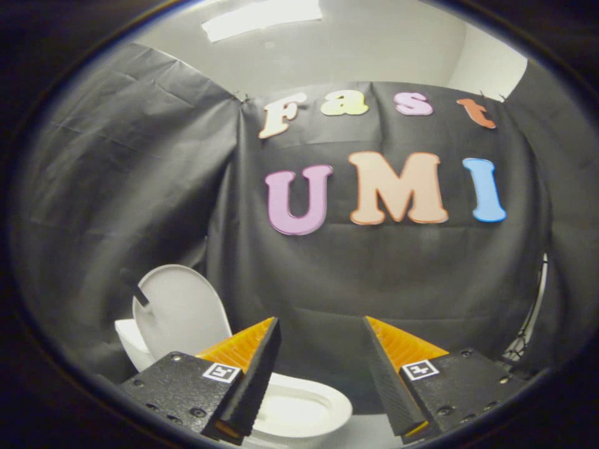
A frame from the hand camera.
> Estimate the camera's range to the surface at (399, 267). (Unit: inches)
roughly 22.9 inches
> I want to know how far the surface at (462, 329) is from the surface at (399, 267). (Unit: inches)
roughly 14.9 inches
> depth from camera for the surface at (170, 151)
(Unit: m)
roughly 0.707 meters
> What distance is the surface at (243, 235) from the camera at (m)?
roughly 0.826 meters
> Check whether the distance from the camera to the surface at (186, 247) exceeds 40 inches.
nope
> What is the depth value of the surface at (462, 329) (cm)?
roughly 41.8 centimeters
